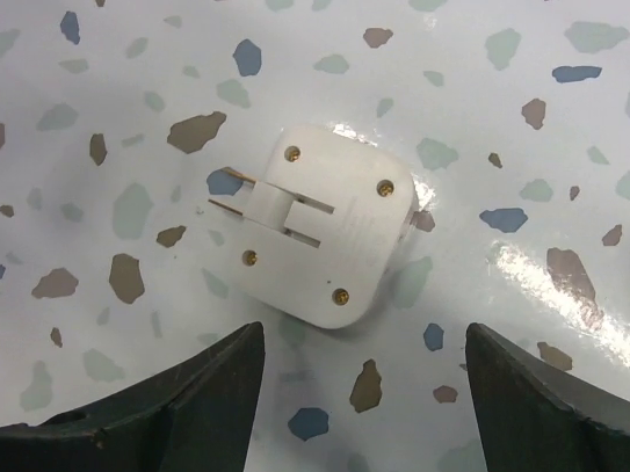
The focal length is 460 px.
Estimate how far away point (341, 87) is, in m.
0.176
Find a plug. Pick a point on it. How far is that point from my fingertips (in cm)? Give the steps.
Where the fingertips would meet: at (363, 335), depth ≈ 14.9 cm
Plug: at (326, 216), depth ≈ 15.7 cm
Ahead = object depth - fingertip depth = 15.7 - 14.9 = 0.8 cm
Right of the fingertips ≈ -1.3 cm
Down from the fingertips ≈ -4.0 cm
Total distance = √(ahead² + right² + down²) = √(0.8² + (-1.3)² + (-4.0)²) = 4.3 cm
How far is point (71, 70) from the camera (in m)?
0.198
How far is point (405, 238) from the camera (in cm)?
16.8
